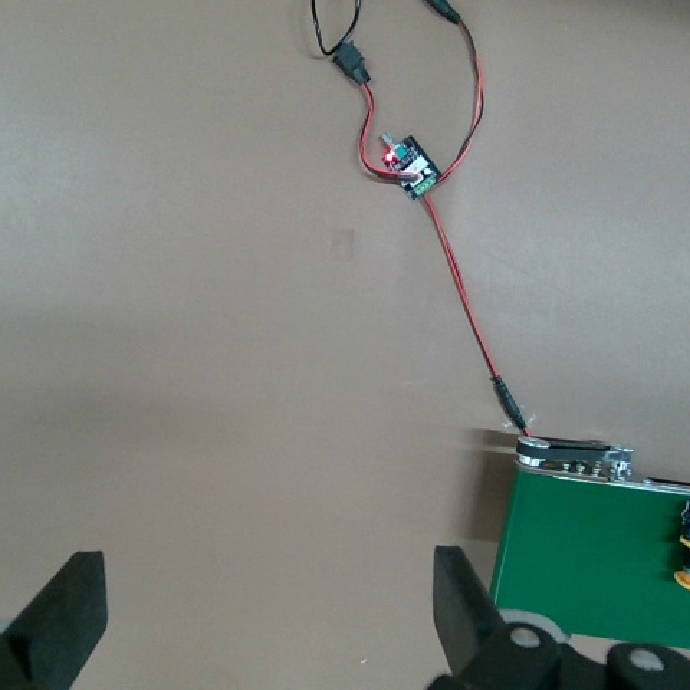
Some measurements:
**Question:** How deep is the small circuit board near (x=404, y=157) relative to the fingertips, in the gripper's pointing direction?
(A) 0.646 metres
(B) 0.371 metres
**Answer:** B

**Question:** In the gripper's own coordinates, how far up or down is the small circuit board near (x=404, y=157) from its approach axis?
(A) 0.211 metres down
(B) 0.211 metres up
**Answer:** B

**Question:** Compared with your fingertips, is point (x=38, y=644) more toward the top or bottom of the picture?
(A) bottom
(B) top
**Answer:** A

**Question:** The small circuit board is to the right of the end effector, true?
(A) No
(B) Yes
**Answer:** B

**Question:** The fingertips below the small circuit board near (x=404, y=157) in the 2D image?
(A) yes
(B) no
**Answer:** A

